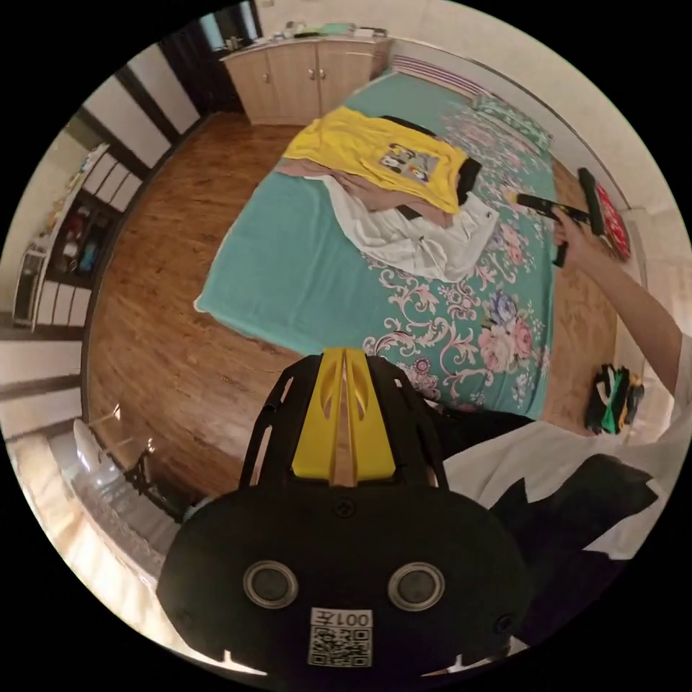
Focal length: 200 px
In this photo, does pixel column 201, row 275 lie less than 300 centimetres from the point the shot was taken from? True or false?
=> True.
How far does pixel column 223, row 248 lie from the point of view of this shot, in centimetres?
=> 53.9 centimetres.
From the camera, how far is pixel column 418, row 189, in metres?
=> 0.563 metres.
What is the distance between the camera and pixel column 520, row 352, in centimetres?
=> 60.7 centimetres.
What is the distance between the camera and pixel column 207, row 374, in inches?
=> 45.6 inches.
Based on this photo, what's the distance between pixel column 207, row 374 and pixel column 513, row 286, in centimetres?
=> 173.1 centimetres.
